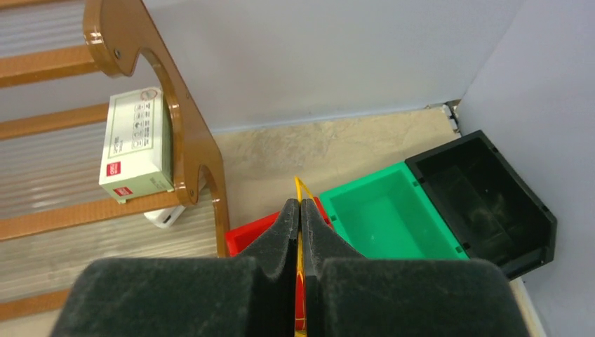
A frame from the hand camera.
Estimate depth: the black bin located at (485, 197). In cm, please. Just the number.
43.8
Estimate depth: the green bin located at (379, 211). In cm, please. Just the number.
43.9
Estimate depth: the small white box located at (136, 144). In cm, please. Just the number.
27.9
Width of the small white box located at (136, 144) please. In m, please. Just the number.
0.060
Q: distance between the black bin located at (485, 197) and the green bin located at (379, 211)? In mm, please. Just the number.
154
